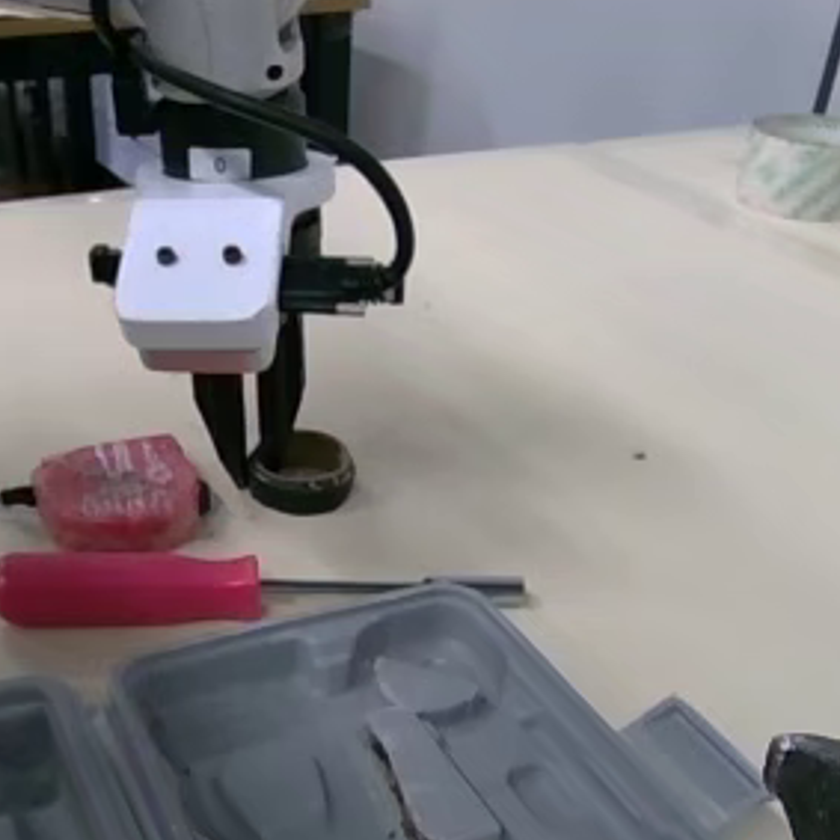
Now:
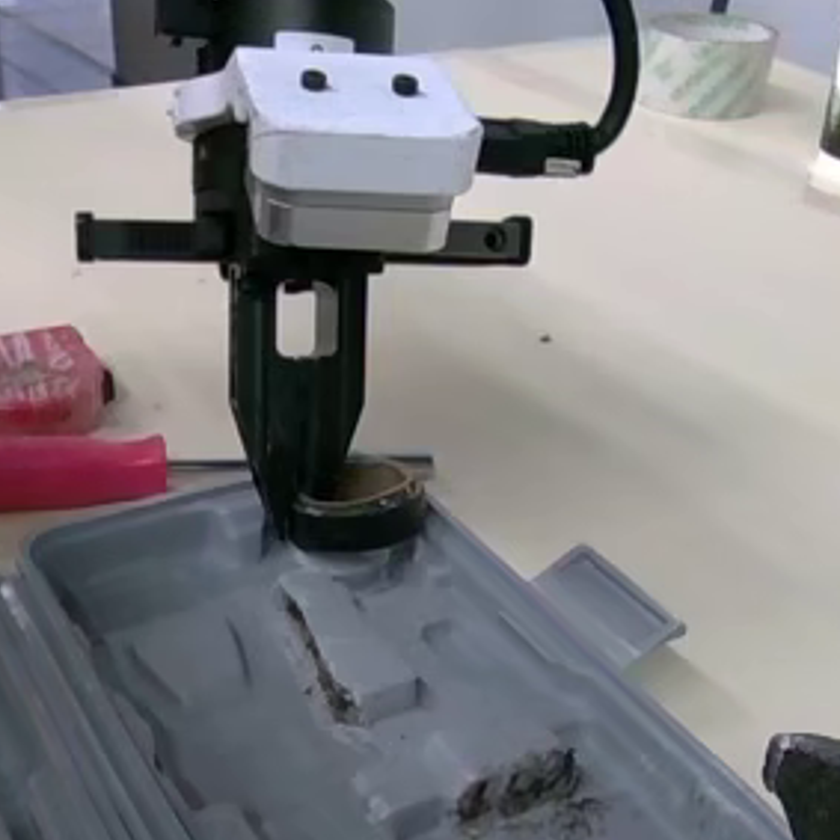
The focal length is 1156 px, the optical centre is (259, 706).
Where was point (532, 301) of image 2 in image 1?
[623, 415]
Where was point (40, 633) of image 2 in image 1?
[128, 765]
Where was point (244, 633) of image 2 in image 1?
[330, 771]
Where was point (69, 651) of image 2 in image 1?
[157, 788]
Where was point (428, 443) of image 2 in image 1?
[521, 569]
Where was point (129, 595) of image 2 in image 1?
[216, 723]
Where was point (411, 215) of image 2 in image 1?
moved
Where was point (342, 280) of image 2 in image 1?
moved
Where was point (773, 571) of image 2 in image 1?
out of view
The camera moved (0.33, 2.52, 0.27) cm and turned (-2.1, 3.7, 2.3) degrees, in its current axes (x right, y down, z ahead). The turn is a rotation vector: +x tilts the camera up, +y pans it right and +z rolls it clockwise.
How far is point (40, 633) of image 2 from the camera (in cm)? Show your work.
Match in image 1: (128, 765)
Lens distortion: small
Without the rotation = (128, 765) rotated by (2.1, -3.7, -2.3) degrees = (54, 730)
Shift in y = 730 - 633 = 97 px
Pixels from centre = 730 - 706 = 24 px
Depth = (focal length * move down - pixels from centre * move ahead) / shift = (1156 * 2.52 - 24 * 0.27) / 97 = (2913.12 - 6.48) / 97 = 2906.64 / 97 = 30.0 cm
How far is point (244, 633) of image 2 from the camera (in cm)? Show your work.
Match in image 1: (330, 771)
Lens distortion: small
Without the rotation = (330, 771) rotated by (2.1, -3.7, -2.3) degrees = (257, 727)
Shift in y = 727 - 633 = 94 px
Pixels from centre = 727 - 706 = 21 px
Depth = (focal length * move down - pixels from centre * move ahead) / shift = (1156 * 2.52 - 21 * 0.27) / 94 = (2913.12 - 5.67) / 94 = 2907.45 / 94 = 30.9 cm
